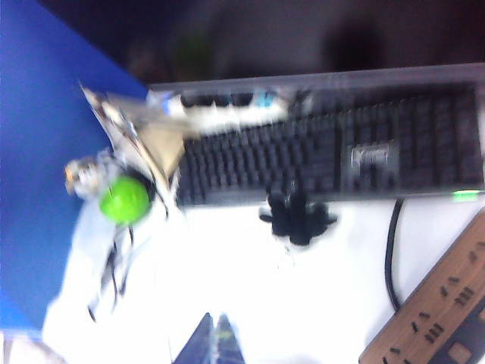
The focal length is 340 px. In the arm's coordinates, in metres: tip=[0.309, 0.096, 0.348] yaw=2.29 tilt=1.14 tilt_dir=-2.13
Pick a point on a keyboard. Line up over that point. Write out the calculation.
Keyboard: at (326, 155)
Going straight down, the gripper lands at: (418, 360)
Offset right in the image: about -0.052 m
Offset up in the image: about 0.223 m
Image right, in the arm's axes = (cos(yaw), sin(yaw)) = (cos(2.29), sin(2.29)) = (-0.659, 0.752)
Image up, in the arm's axes = (-sin(yaw), cos(yaw)) = (-0.752, -0.659)
Move = offset right * image right + offset up * image up = -0.052 * (-0.659, 0.752) + 0.223 * (-0.752, -0.659) = (-0.133, -0.186) m
Goal = tip + move = (0.309, 0.096) + (-0.133, -0.186) = (0.176, -0.090) m
Distance to move = sqrt((-0.133)^2 + (-0.186)^2) = 0.229 m
Already lined up (within 0.02 m)? 0.229 >= 0.02, so no
